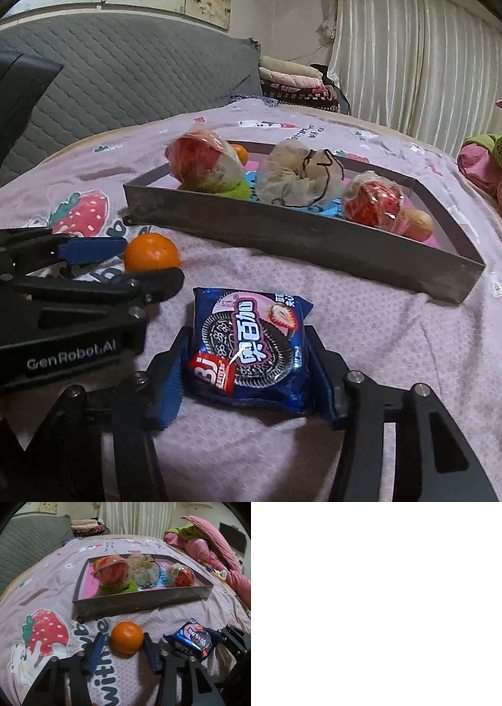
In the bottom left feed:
I'd like to know the width of the orange at (x=126, y=637). Reply in plain English.
I'd say 3.7 centimetres.

The orange at (x=126, y=637) vs the bedsheet at (x=47, y=599), which is nearer the lens? Reply in plain English.
Pretty sure it's the orange.

